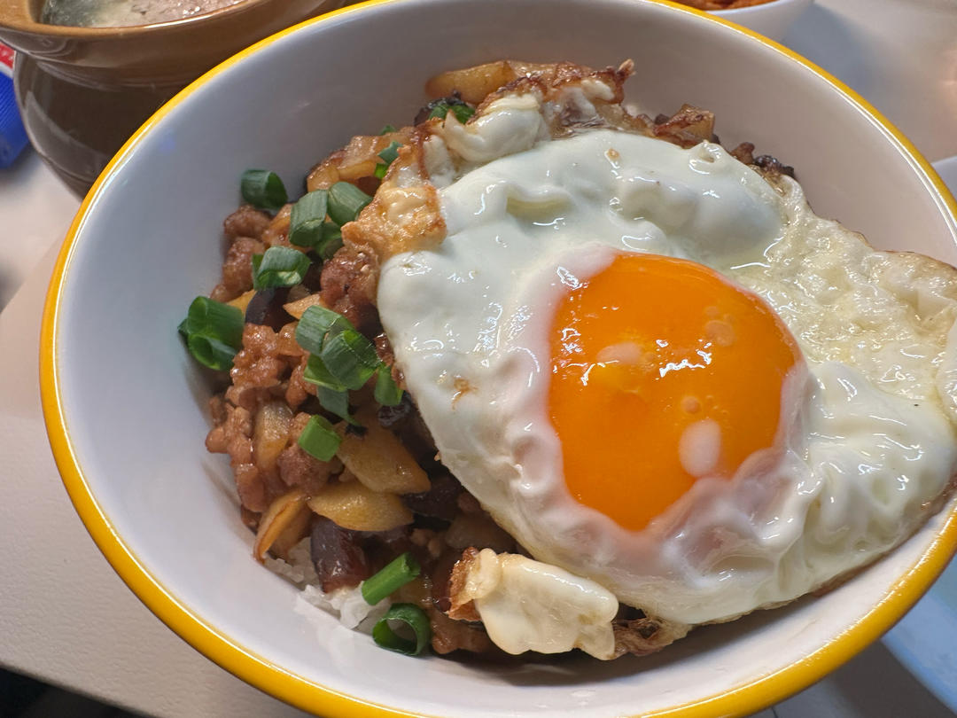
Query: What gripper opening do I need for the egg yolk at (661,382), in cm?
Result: I'd say 3.9 centimeters.
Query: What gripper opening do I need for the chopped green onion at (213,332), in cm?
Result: I'd say 1.0 centimeters.
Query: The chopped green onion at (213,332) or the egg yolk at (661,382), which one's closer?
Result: Closer: the egg yolk
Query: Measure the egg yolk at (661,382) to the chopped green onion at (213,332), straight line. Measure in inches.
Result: I'd say 3.1 inches.
